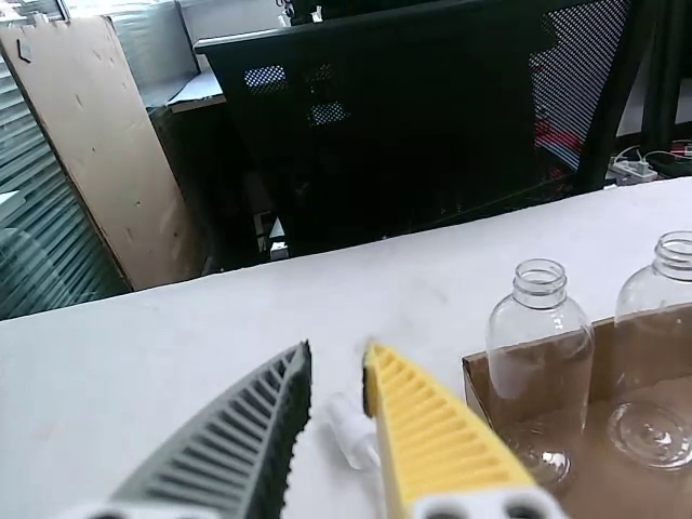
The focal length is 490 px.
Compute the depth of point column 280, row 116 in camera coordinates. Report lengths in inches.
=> about 21.8 in
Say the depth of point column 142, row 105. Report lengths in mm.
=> about 1355 mm
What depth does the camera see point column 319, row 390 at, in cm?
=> about 31.8 cm
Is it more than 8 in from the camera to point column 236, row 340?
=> yes
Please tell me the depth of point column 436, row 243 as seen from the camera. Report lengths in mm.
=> about 444 mm
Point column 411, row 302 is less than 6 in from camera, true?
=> no
